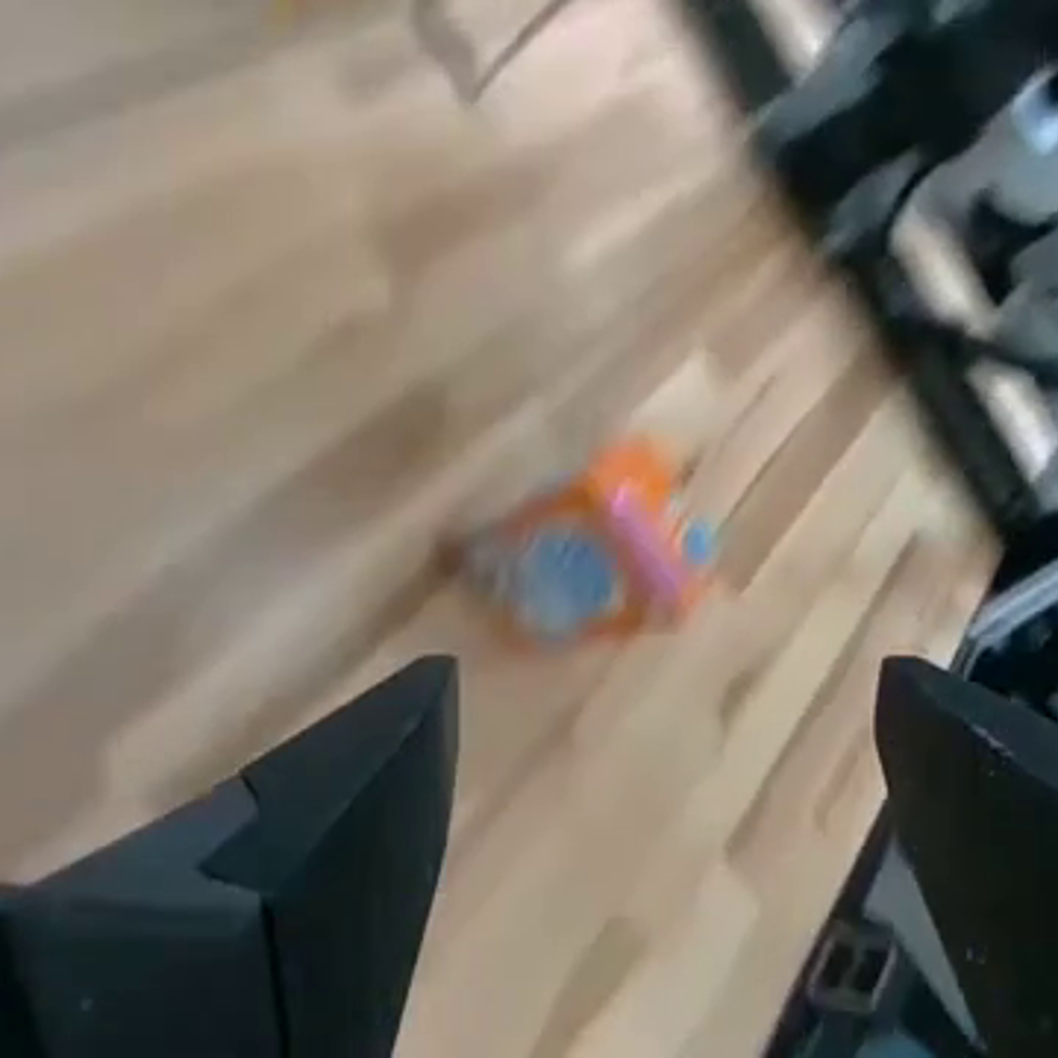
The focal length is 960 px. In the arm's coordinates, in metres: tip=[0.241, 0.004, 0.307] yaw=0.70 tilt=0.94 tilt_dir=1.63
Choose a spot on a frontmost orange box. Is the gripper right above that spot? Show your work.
Frontmost orange box: pixel (583, 568)
Spot straight below the gripper: (69, 829)
Offset right in the image: about 0.168 m
Offset up in the image: about 0.113 m
Image right, in the arm's axes = (cos(yaw), sin(yaw)) = (cos(0.70), sin(0.70)) = (0.765, 0.644)
Image up, in the arm's axes = (-sin(yaw), cos(yaw)) = (-0.644, 0.765)
Move = offset right * image right + offset up * image up = 0.168 * (0.765, 0.644) + 0.113 * (-0.644, 0.765) = (0.056, 0.195) m
Goal = tip + move = (0.241, 0.004) + (0.056, 0.195) = (0.297, 0.199) m
Length of the move = sqrt(0.056^2 + 0.195^2) = 0.203 m
Lined up (within 0.02 m)? 0.203 >= 0.02, so no
